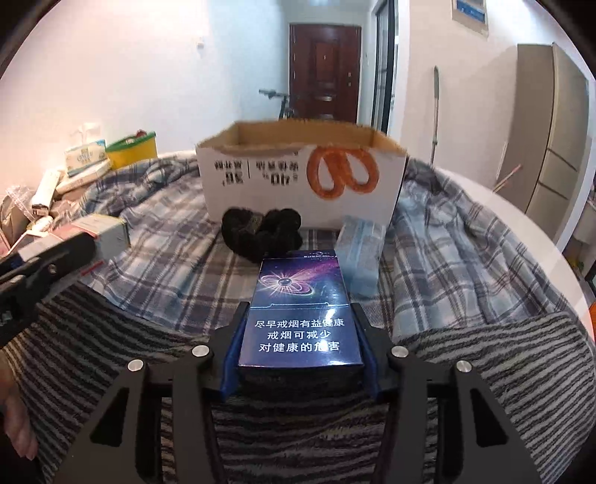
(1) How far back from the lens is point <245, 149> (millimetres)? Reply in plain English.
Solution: Close to 199 mm.
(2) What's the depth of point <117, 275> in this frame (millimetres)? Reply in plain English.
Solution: It's roughly 184 mm from the lens.
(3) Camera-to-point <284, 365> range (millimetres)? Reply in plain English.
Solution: Maybe 77 mm.
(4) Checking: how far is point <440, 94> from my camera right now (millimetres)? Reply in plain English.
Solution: That's 1027 mm.
